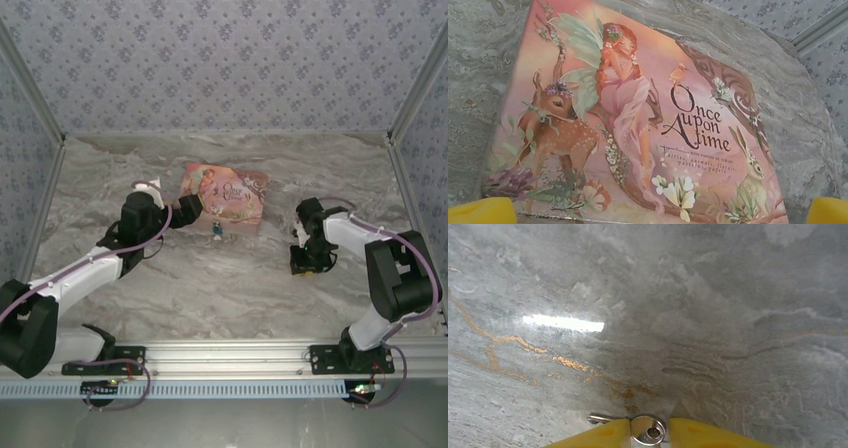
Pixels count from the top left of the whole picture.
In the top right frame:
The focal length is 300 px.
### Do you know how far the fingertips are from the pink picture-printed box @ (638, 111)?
The gap is 130mm.

